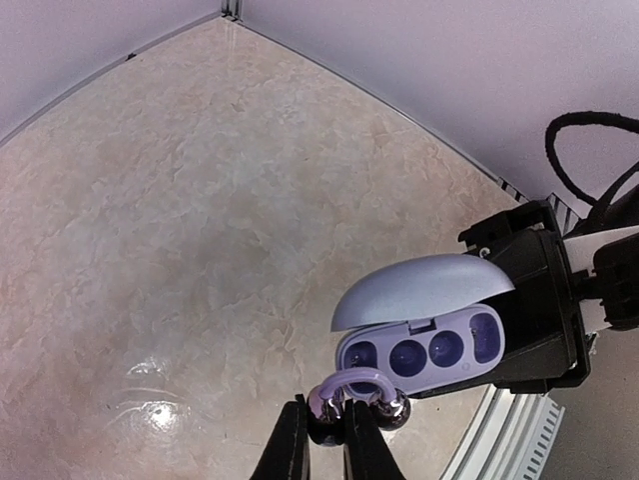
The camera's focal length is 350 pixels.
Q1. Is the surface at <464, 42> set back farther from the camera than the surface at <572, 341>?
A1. Yes

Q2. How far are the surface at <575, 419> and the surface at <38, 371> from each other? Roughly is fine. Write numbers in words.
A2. Sixty-three centimetres

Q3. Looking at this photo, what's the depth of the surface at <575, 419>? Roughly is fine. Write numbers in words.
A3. Thirty-three centimetres

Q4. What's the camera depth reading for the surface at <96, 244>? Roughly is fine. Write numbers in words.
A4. Thirty-three centimetres

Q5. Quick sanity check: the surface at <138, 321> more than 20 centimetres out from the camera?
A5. Yes

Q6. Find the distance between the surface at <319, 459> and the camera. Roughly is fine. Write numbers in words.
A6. Twenty-eight centimetres

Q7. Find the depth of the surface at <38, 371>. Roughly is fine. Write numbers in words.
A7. Twenty-six centimetres

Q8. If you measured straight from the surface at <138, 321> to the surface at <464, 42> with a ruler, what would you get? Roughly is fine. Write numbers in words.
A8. Fifty-seven centimetres

